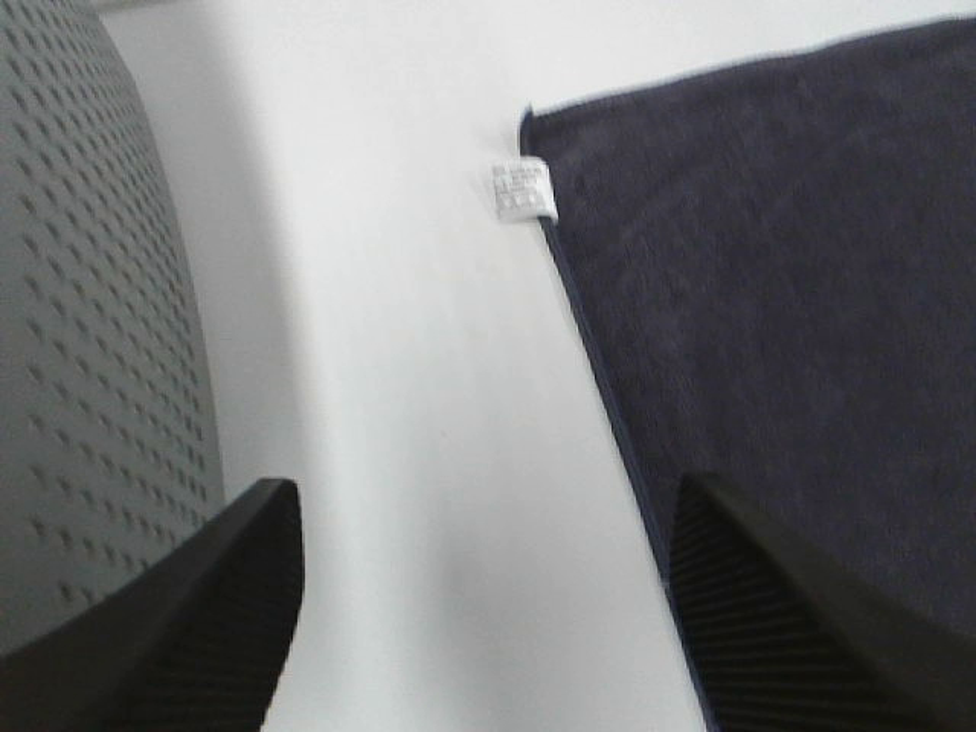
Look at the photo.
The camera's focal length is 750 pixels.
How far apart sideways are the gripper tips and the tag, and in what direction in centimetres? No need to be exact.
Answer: right 2 centimeters
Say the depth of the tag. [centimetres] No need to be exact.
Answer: 34 centimeters
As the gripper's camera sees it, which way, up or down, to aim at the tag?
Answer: up
